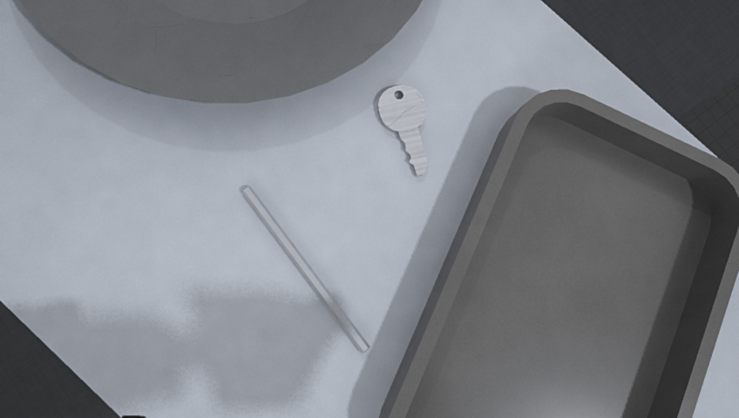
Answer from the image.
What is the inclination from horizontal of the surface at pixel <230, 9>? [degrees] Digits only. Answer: 0
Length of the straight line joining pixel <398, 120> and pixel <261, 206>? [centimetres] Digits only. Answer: 6.8
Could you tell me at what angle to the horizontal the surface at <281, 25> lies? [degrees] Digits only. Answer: 23
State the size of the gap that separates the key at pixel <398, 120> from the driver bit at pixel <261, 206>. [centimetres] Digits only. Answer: 5.8
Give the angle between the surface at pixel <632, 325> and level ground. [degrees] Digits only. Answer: 0
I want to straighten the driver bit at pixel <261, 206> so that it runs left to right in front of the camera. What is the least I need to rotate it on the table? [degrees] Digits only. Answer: 53
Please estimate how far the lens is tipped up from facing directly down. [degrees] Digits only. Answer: 11
